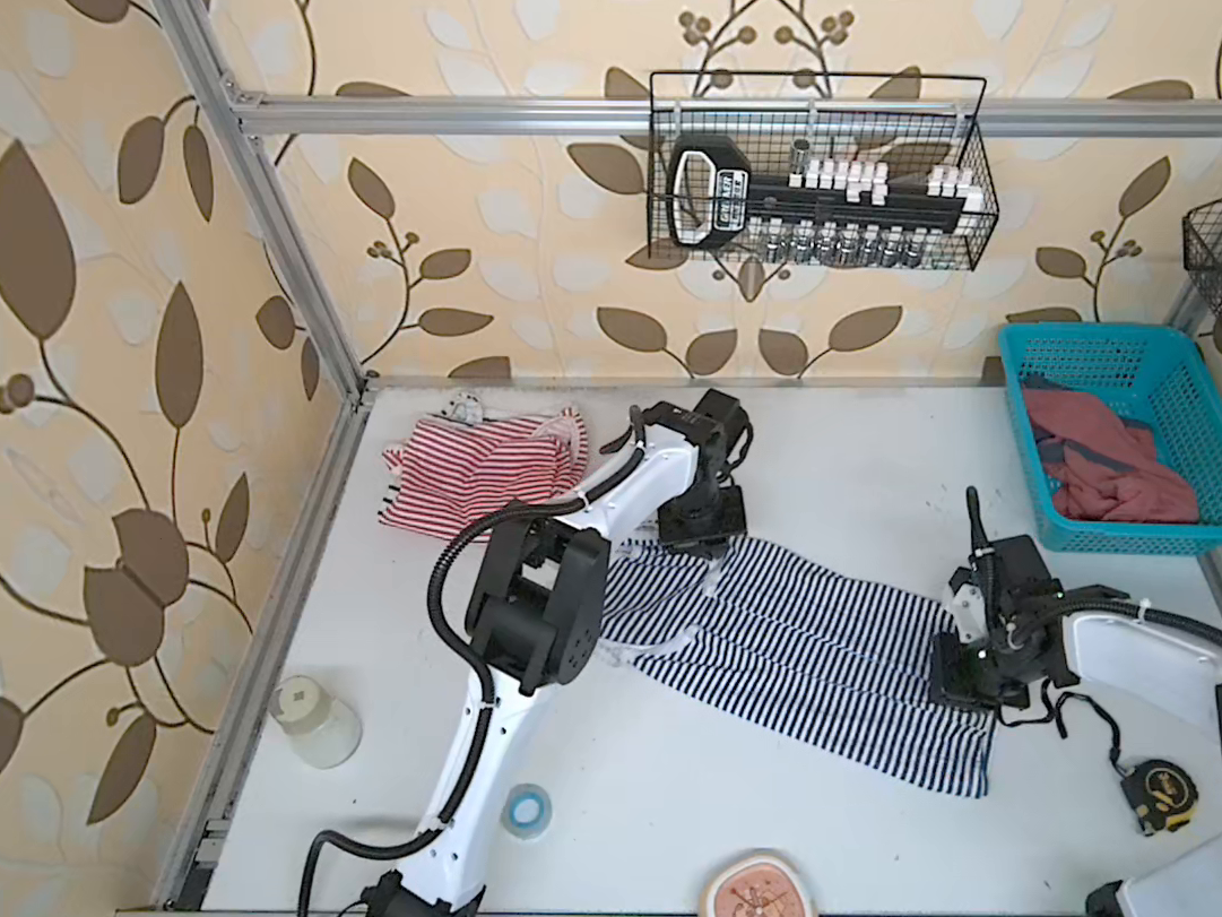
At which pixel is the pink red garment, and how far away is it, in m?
(1088, 487), 1.058 m
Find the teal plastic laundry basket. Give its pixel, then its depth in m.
(1135, 446), 1.133 m
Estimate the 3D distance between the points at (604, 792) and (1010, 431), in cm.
71.6
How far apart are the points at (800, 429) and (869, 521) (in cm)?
21.8
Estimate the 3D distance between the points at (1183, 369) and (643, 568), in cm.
77.9
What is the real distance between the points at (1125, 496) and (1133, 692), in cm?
47.3
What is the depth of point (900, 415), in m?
1.20
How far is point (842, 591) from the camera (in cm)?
99.5
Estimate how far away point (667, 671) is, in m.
0.93
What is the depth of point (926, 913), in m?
0.79
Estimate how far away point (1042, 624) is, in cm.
67.8
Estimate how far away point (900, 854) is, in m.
0.83
